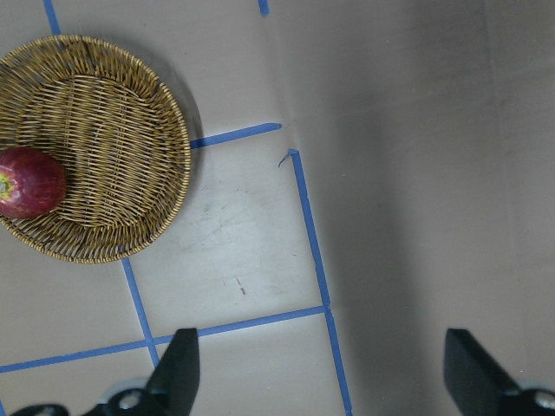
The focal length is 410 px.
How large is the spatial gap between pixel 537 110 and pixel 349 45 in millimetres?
229

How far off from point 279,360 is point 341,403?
0.104 m

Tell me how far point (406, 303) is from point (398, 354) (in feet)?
0.236

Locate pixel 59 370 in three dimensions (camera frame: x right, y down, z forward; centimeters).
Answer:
(-30.5, 22.0, 54.5)

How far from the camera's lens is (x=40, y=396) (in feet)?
1.819

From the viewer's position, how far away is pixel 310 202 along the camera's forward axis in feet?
1.607

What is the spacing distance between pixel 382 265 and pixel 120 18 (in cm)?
41.9

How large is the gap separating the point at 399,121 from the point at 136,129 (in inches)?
11.96

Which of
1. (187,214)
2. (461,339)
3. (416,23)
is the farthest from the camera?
(187,214)

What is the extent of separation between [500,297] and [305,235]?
262 mm

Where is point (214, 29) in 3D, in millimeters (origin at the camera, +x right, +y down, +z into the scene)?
(-78, -199, 449)

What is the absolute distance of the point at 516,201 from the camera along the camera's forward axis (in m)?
0.487

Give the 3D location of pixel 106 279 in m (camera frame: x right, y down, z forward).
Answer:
(-0.228, 0.091, 0.515)

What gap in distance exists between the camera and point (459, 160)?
47.6 cm

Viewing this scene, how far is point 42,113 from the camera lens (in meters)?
0.466

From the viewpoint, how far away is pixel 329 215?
493 mm

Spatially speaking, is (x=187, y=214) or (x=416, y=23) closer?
(x=416, y=23)

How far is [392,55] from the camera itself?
1.482ft

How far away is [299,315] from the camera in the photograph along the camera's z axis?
52.0 centimetres

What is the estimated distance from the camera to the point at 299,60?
455 mm

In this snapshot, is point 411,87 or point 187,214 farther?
point 187,214

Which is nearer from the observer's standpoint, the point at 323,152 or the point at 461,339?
the point at 461,339

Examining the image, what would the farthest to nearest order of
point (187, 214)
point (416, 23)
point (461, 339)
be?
point (187, 214) → point (416, 23) → point (461, 339)
